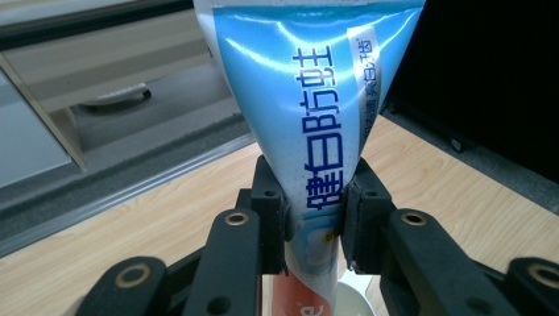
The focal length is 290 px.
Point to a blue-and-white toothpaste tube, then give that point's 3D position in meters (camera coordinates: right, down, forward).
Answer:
(317, 125), at (0.010, -0.009, 0.078)

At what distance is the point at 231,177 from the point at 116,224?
0.627 feet

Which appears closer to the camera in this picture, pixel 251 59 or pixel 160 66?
pixel 251 59

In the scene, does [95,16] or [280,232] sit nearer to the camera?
[280,232]

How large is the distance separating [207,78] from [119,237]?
1895 mm

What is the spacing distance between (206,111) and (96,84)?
24.68 inches

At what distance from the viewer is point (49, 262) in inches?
15.60

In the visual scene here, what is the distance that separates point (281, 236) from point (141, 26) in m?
1.502

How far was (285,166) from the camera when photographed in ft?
0.271

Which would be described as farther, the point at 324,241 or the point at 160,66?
the point at 160,66

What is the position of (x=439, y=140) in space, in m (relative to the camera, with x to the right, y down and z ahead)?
(0.806, -0.091, 1.436)

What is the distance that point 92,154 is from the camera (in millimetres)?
1574

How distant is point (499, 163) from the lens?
4.287 ft

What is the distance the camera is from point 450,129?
4.048 feet

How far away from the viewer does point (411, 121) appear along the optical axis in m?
1.518

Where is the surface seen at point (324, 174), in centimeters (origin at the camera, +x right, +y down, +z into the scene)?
(1.3, 0.5, 8.3)

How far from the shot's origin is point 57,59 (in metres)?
1.192

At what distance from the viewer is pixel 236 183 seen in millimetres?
486
